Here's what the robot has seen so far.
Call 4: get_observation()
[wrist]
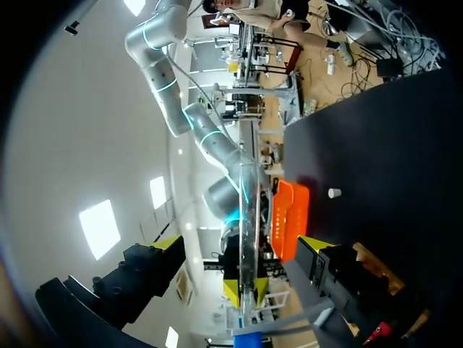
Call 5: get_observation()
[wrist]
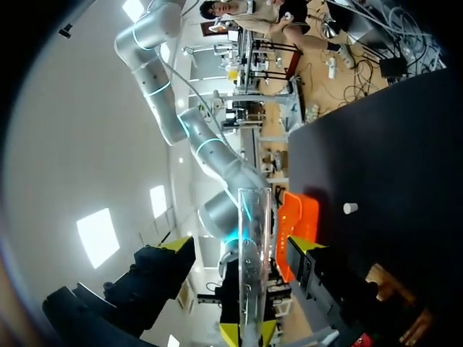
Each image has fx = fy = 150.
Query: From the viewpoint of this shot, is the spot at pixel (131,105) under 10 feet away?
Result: yes
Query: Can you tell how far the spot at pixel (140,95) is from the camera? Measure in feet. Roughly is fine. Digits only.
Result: 7
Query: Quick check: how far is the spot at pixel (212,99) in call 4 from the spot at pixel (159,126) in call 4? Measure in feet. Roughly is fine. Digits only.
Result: 6
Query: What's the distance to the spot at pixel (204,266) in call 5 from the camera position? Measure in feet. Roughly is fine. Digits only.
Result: 18
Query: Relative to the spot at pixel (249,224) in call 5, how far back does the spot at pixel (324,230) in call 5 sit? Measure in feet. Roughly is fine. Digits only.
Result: 1
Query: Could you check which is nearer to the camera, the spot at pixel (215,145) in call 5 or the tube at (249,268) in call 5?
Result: tube at (249,268) in call 5
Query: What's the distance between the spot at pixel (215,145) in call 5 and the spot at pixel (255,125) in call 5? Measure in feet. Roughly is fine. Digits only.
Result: 16
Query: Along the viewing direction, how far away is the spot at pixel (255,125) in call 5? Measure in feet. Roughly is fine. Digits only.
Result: 16
